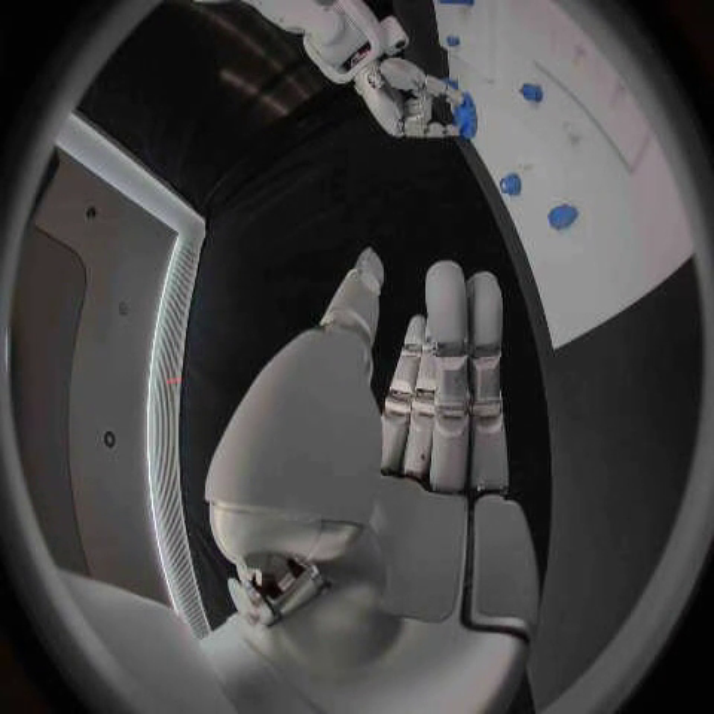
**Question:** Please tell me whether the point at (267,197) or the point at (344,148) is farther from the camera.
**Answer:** The point at (267,197)

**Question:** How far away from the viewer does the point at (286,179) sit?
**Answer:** 104.6 centimeters

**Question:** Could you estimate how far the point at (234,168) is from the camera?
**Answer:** 114.3 centimeters

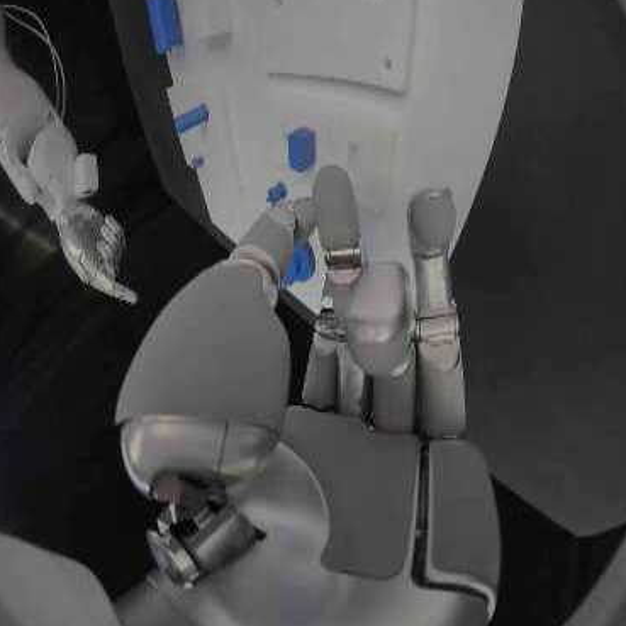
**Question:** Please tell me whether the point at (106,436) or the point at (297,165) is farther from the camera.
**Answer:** The point at (106,436)

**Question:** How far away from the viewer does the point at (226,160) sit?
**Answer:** 22.4 centimeters

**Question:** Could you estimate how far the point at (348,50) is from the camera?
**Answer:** 9.4 centimeters

